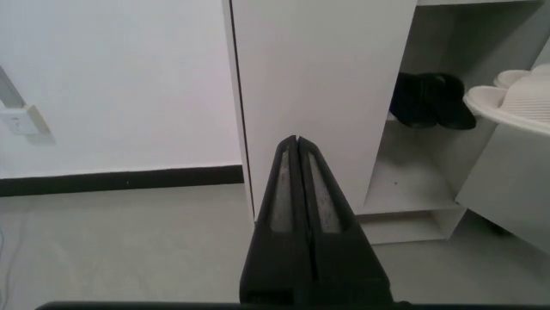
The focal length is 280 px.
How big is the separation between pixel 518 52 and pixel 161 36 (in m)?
0.757

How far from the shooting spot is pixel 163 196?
94.4 centimetres

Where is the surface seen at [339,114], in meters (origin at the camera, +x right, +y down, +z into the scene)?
(0.115, -0.079, 0.506)

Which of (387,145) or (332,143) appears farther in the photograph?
(387,145)

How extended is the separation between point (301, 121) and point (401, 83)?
1.039ft

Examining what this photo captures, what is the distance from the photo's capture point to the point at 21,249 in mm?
825

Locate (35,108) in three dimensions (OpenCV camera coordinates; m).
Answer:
(-0.661, -0.139, 0.780)

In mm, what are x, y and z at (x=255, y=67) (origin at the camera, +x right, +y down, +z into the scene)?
(-29, -140, 434)

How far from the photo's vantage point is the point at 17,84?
0.736 metres

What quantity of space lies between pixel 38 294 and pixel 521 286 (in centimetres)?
124.9

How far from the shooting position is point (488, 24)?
0.603 m

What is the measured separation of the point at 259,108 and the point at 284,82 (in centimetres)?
6.1

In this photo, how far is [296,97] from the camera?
0.475 meters

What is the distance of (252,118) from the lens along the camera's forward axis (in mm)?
489

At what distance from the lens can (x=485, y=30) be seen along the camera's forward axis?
609 mm

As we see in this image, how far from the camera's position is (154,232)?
2.785ft

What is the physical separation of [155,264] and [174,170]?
0.964ft

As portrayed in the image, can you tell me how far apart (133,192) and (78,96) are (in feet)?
1.147

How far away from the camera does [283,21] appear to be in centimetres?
39.8

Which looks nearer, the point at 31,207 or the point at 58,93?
the point at 58,93

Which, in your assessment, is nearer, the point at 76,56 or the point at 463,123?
the point at 463,123

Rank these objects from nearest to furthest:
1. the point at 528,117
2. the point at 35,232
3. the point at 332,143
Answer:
the point at 528,117 < the point at 332,143 < the point at 35,232

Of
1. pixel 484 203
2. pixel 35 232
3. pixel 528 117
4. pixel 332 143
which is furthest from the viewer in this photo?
pixel 35 232
